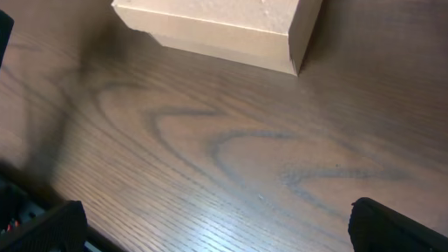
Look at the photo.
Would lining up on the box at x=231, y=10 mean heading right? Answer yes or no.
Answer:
yes
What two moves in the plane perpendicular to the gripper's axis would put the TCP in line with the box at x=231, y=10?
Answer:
right 14 mm, up 53 mm
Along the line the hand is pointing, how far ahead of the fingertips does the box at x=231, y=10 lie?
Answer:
~191 mm
